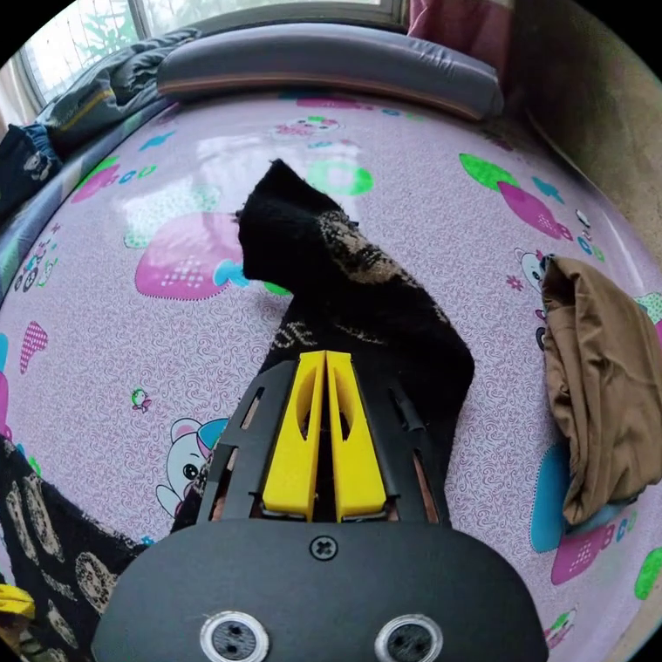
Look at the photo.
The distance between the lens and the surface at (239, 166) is 0.35 metres.
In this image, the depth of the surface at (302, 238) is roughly 0.19 metres.
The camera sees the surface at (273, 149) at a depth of 0.38 metres.
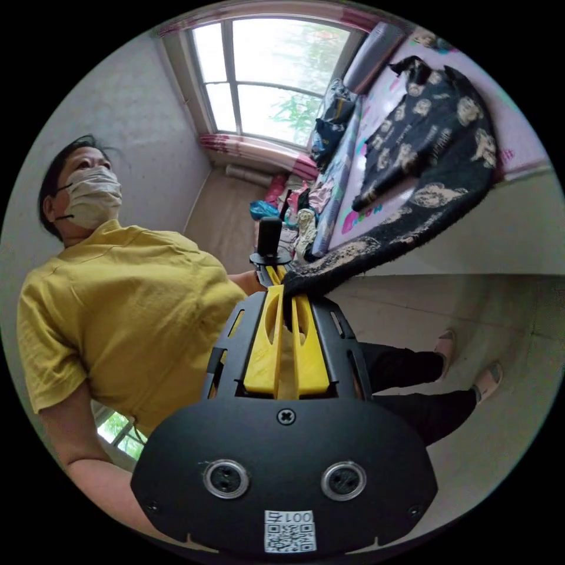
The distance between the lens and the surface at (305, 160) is 2.31 metres.
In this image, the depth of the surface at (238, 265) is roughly 3.33 metres.
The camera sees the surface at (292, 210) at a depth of 1.99 metres.
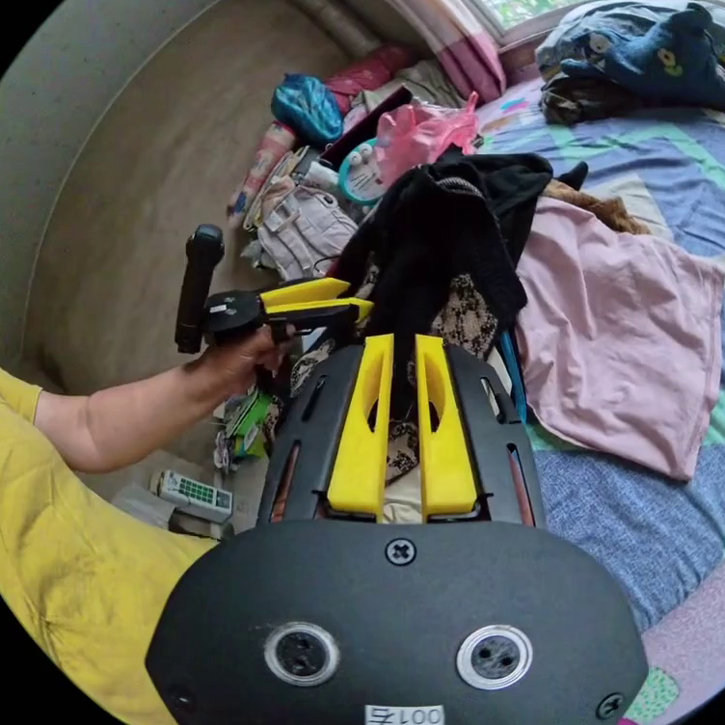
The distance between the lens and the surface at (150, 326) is 2.10 metres.
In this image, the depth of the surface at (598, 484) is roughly 0.26 metres.
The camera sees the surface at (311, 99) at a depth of 1.25 metres.
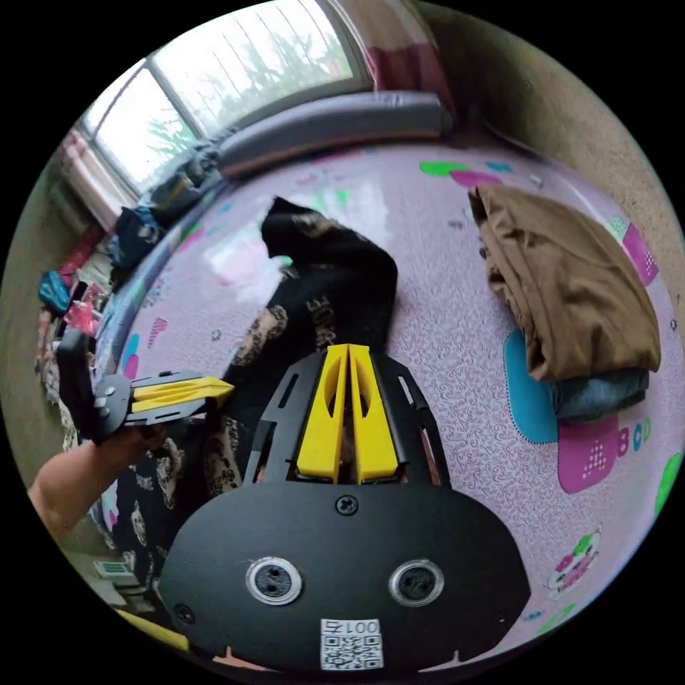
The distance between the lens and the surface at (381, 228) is 0.32 metres.
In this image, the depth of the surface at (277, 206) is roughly 0.28 metres.
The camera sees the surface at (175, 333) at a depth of 0.37 metres.
